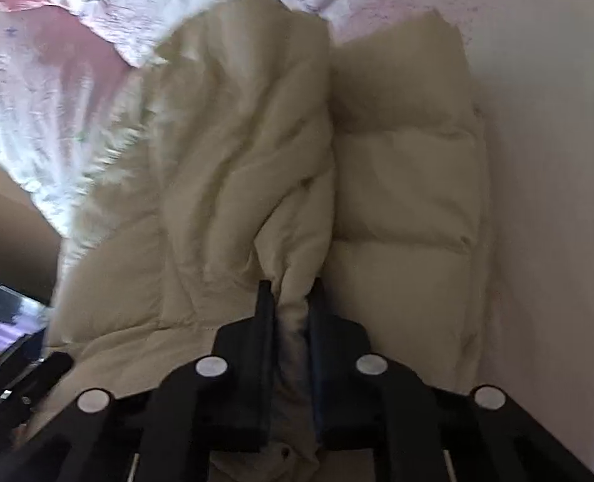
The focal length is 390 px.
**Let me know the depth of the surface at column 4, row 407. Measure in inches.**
6.3 in

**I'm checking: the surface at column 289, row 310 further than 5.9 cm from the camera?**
yes

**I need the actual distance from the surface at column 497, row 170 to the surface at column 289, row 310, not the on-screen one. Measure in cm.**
11.7 cm

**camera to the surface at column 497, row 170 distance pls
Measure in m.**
0.159 m

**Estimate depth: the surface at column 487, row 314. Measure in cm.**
14.1 cm

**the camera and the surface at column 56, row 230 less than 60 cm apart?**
no

